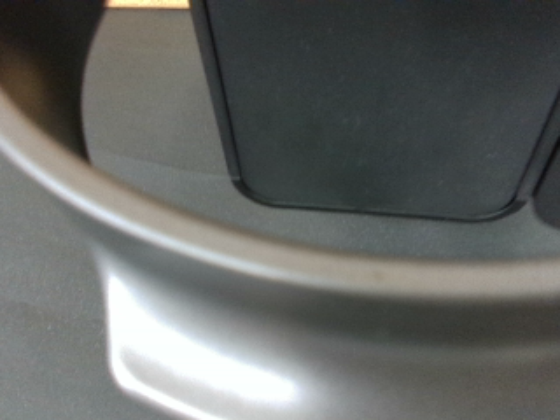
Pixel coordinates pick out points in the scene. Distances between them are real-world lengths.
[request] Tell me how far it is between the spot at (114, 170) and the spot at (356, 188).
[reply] Straight line: 23.5 cm.
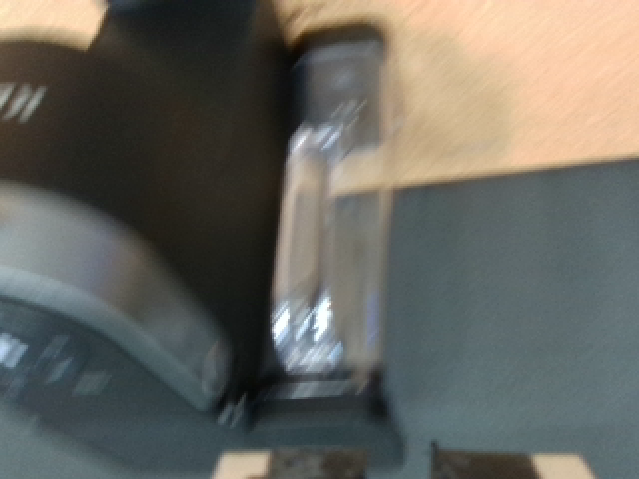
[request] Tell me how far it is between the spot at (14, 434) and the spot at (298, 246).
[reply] Straight line: 43.6 cm.
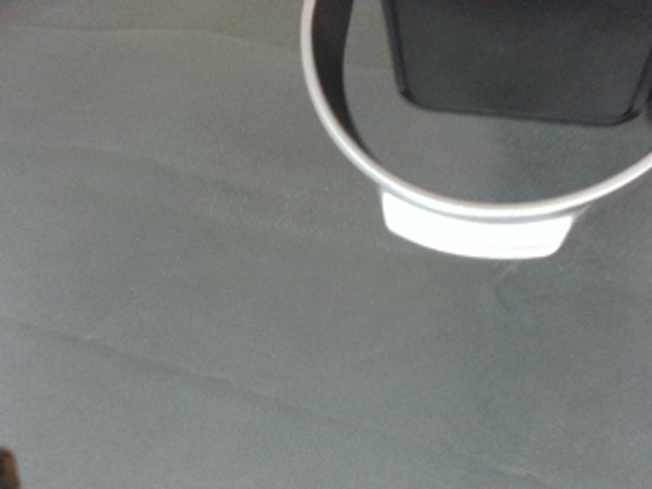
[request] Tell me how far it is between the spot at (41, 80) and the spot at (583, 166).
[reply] Straight line: 45.0 cm.
